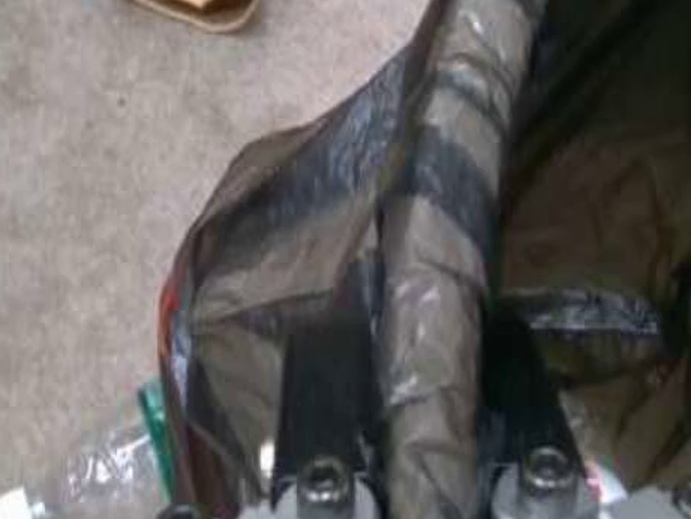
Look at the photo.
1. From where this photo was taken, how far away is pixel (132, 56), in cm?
67.3
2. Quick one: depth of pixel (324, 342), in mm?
128
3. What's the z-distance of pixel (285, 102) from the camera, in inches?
26.4
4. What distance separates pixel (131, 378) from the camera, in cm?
52.7
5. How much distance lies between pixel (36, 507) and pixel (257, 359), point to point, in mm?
308
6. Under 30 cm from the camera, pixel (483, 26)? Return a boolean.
true
